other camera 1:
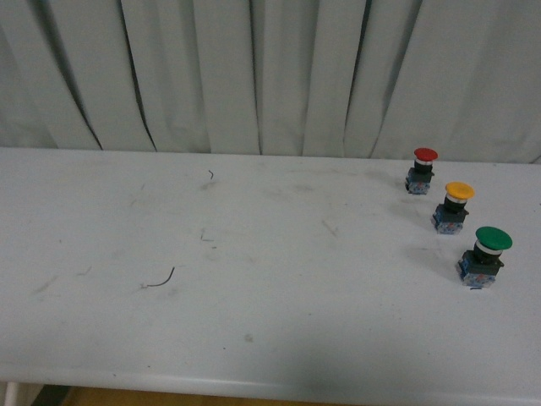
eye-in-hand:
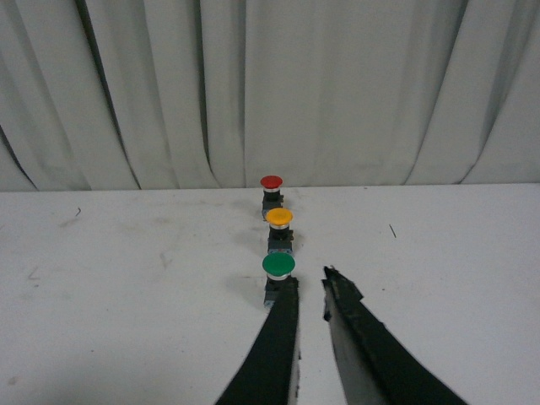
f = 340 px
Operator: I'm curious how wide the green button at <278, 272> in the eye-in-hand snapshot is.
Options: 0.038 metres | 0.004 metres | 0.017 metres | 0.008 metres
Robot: 0.038 metres
